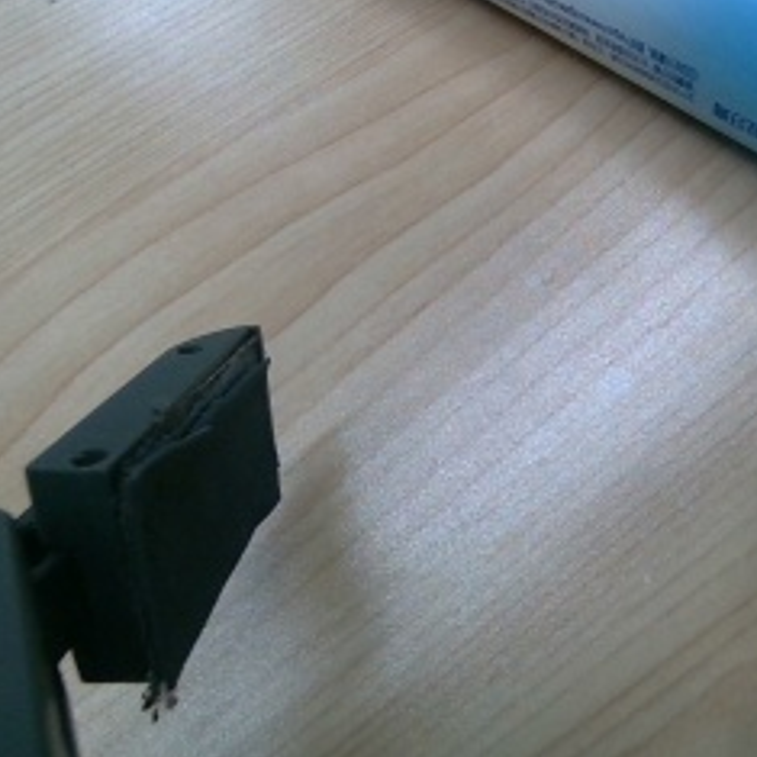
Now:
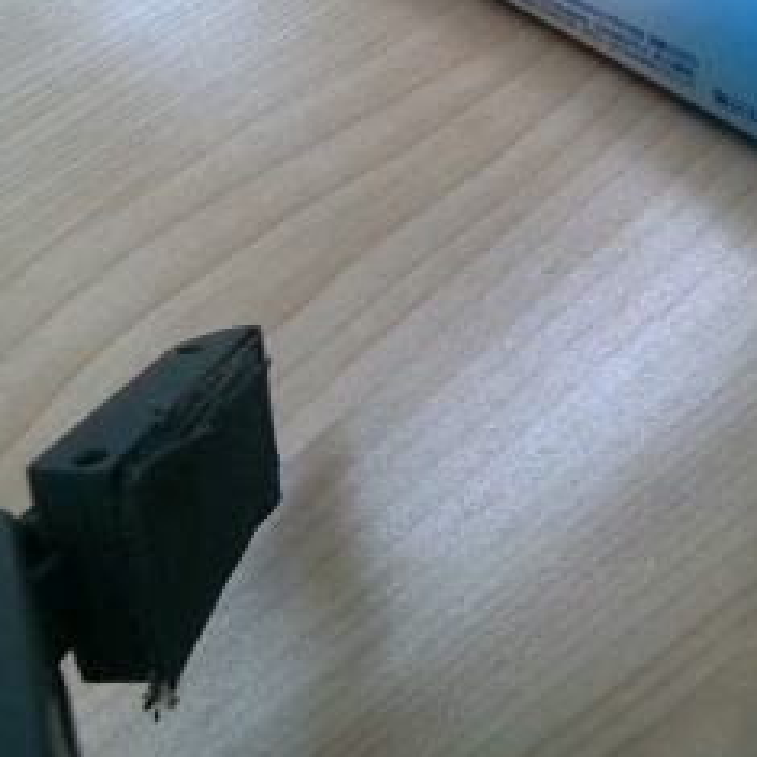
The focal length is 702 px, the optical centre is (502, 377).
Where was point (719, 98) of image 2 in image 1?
[719, 111]
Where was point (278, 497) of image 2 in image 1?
[277, 499]
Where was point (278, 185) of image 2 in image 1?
[278, 192]
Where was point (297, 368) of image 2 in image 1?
[296, 376]
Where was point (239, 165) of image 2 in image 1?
[239, 172]
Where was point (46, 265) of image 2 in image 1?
[44, 270]
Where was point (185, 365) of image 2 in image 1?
on the gripper
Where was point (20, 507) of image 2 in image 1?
[19, 507]
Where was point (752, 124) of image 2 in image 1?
[751, 137]
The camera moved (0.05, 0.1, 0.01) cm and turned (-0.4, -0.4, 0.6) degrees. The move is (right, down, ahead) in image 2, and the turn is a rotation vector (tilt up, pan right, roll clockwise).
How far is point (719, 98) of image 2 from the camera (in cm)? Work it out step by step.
In image 1: (719, 111)
Lens distortion: small
Without the rotation = (719, 111) rotated by (0.4, 0.4, -0.6) degrees = (722, 102)
Parallax in y = 102 - 98 = 4 px, too small to triangulate
Estimated depth ≈ 12.3 cm
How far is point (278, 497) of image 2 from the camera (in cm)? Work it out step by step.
In image 1: (277, 499)
Lens distortion: small
Without the rotation = (277, 499) rotated by (0.4, 0.4, -0.6) degrees = (284, 496)
Parallax in x = 284 - 278 = 6 px, too small to triangulate
Estimated depth ≈ 11.0 cm
